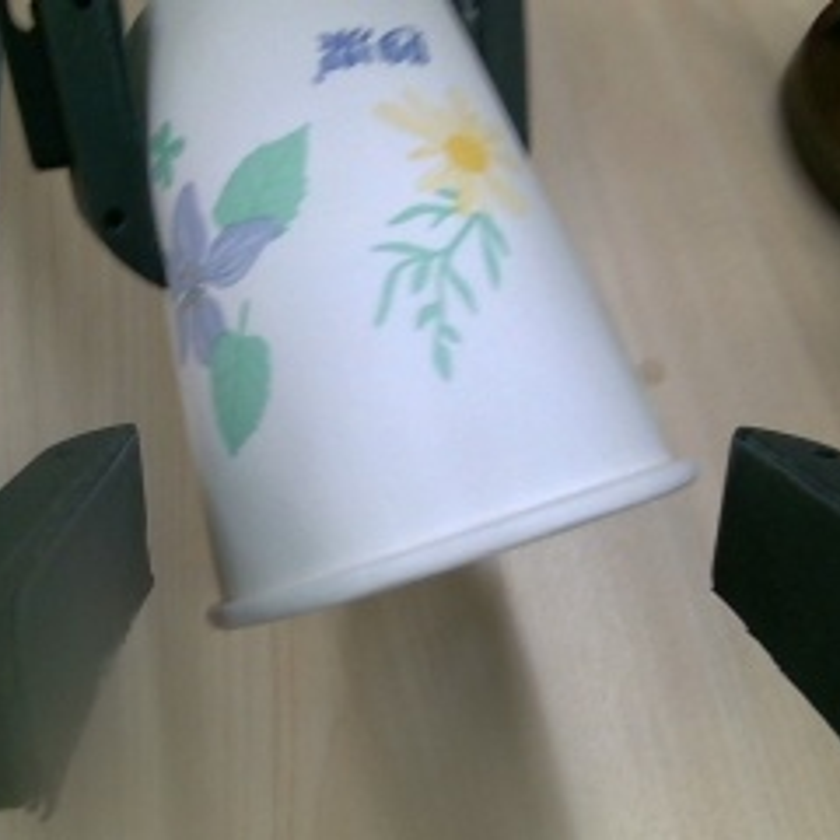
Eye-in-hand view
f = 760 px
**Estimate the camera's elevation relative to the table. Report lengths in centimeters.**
15.6

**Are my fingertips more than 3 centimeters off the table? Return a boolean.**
True.

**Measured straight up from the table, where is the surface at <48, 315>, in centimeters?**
0.0

